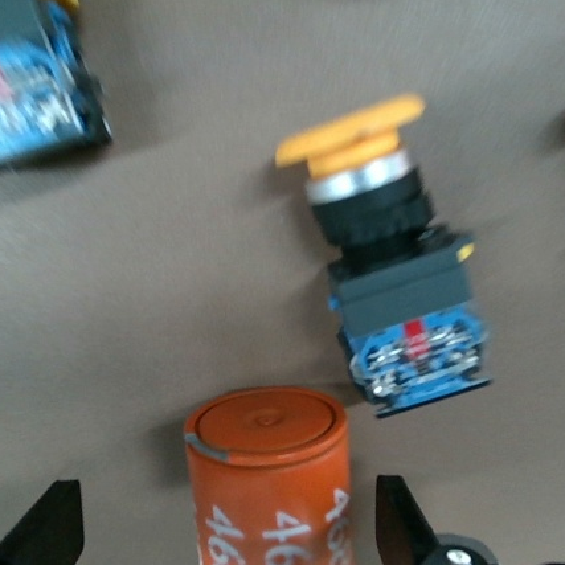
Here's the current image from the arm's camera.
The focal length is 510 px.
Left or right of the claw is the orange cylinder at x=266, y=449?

right

